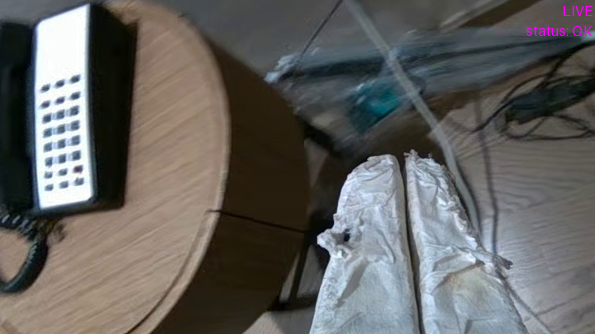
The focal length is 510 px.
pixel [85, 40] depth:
52.4 centimetres
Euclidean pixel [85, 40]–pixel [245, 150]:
19.2 centimetres
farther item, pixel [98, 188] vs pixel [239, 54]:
pixel [239, 54]
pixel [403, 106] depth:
89.7 centimetres
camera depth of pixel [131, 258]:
50.4 centimetres
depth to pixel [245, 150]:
48.6 centimetres
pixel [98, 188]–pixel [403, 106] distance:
55.8 centimetres
